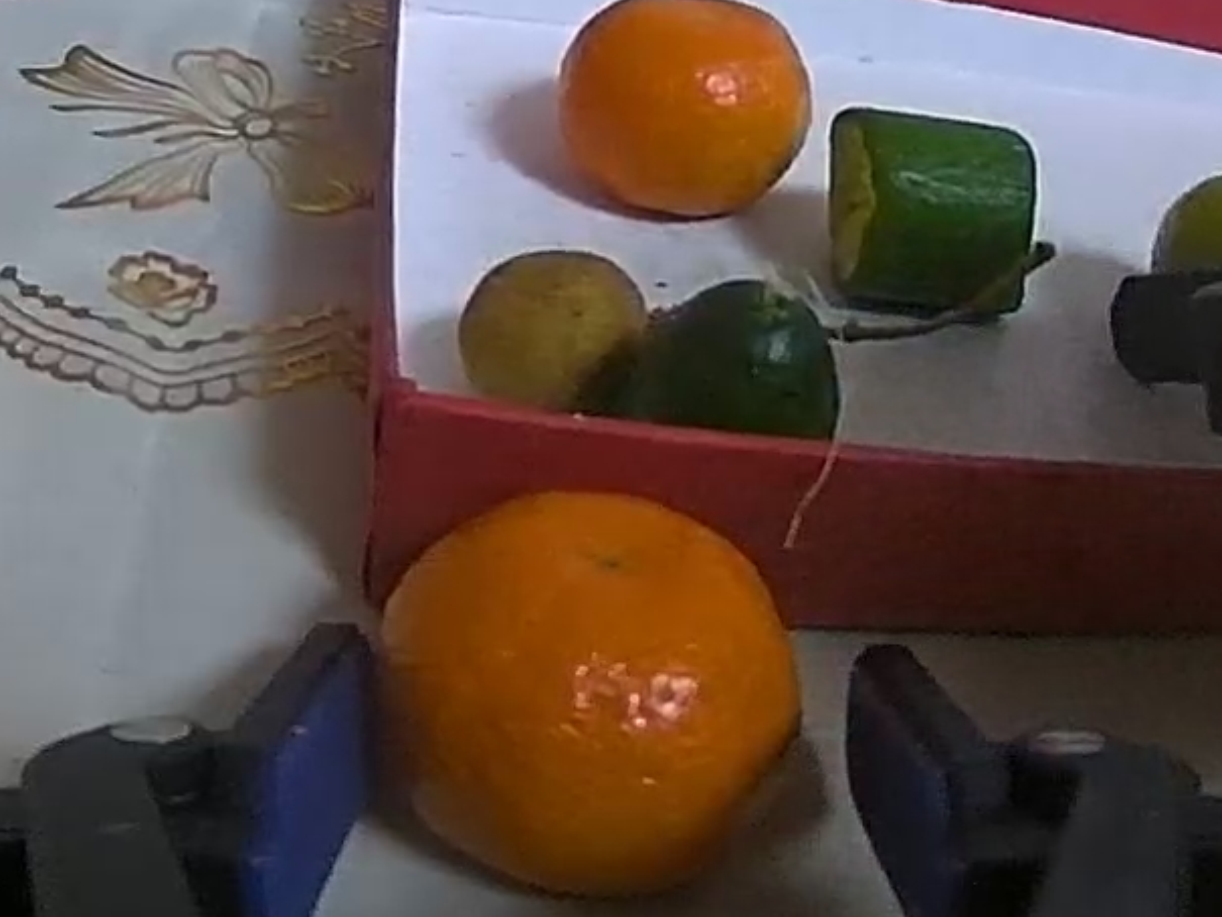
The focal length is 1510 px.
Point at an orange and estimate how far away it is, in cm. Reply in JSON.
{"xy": [588, 673], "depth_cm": 13.2}
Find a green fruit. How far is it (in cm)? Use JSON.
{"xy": [544, 318], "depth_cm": 19.8}
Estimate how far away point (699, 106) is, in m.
0.25
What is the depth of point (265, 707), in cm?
12.2
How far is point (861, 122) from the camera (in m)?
0.25
